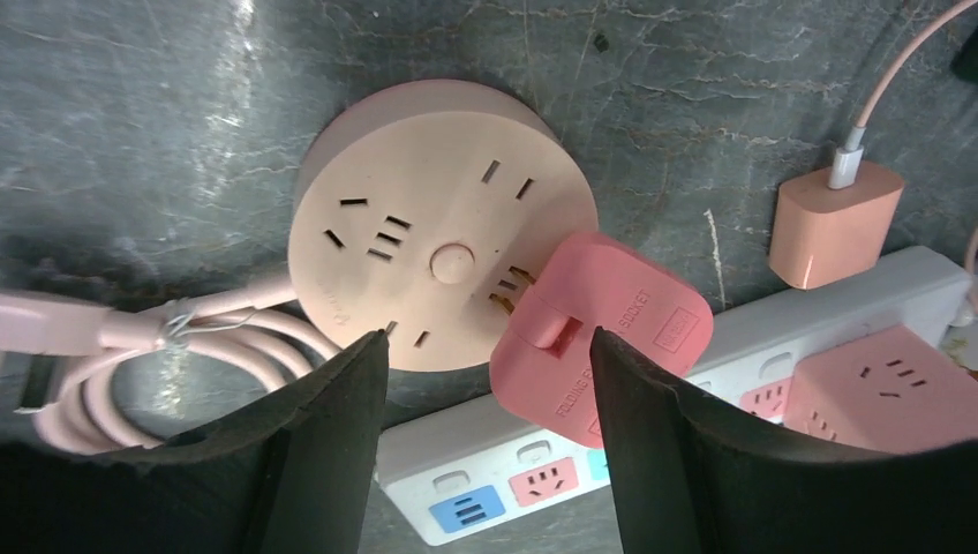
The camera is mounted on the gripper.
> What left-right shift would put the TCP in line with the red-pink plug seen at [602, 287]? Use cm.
3.4 cm right
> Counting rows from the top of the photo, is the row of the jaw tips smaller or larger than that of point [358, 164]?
larger
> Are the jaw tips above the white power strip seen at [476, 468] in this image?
yes
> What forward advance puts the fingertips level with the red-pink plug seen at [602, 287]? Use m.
0.013 m
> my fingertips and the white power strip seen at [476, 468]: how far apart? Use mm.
111 mm
